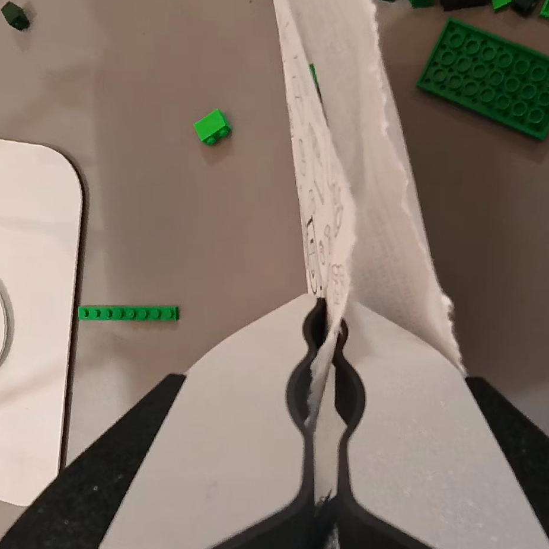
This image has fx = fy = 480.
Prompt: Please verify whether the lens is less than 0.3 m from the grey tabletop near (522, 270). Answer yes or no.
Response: yes

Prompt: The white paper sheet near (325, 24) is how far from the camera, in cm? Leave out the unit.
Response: 10.5

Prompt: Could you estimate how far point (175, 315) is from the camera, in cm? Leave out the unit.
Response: 27.8

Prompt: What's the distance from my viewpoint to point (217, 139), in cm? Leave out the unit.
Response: 27.2

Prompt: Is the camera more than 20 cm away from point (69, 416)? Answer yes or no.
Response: yes

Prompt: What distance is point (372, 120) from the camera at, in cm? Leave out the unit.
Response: 10.0

